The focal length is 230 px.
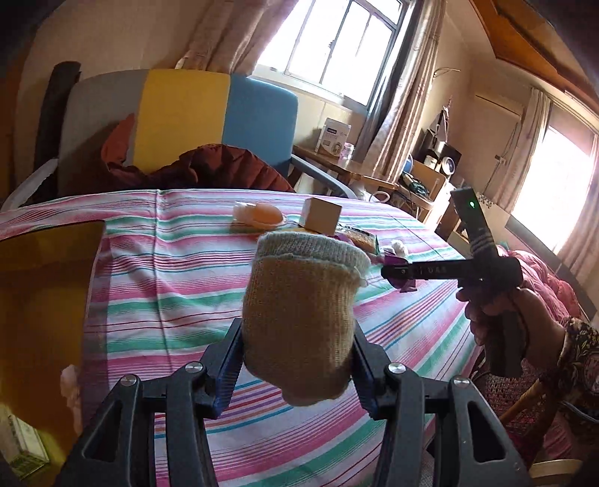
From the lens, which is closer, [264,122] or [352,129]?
[264,122]

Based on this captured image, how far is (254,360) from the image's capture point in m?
0.090

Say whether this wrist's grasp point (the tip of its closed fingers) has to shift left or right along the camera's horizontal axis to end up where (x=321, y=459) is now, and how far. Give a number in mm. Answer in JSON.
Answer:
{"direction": "right", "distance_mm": 20}

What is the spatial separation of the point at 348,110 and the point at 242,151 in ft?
4.154

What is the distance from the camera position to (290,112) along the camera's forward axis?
3.196ft

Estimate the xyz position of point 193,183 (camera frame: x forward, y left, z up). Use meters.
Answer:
(0.586, 0.286, 0.221)

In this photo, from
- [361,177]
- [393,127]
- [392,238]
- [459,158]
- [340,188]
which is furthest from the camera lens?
[459,158]

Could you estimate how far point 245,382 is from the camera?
16.7 centimetres

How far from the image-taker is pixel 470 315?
0.196 meters

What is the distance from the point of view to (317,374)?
0.270 feet

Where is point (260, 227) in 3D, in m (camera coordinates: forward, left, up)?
(0.376, 0.056, 0.055)

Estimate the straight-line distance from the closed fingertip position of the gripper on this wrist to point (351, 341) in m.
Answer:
0.045

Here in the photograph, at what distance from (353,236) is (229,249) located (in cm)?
23.5

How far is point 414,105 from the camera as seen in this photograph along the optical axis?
130.6 cm

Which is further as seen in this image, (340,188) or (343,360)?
(340,188)

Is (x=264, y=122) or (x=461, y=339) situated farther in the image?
(x=264, y=122)

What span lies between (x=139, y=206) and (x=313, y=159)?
42.15 inches

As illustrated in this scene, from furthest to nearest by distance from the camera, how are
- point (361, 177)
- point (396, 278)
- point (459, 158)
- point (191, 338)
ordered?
1. point (459, 158)
2. point (361, 177)
3. point (396, 278)
4. point (191, 338)

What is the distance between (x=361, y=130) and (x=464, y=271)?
5.913 feet

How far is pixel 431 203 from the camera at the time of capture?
1.754 metres

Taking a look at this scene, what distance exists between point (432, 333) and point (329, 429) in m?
0.224

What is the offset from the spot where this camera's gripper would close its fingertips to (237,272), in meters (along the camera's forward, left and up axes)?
(0.146, 0.069, 0.022)

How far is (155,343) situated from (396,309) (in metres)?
0.306

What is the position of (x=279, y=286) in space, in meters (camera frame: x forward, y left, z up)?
(0.088, 0.006, -0.009)

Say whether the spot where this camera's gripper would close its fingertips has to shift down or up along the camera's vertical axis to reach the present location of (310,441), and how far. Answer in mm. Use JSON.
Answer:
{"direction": "down", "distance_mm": 104}

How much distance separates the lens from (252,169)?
0.644m

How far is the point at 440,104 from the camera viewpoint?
1521 mm
